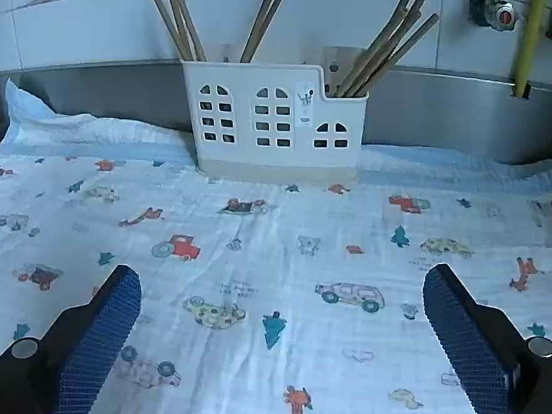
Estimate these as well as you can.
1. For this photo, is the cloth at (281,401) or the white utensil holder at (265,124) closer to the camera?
The cloth.
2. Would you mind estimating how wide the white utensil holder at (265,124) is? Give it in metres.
Around 0.186 m.
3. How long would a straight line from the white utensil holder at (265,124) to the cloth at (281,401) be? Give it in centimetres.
Around 27.1 cm.
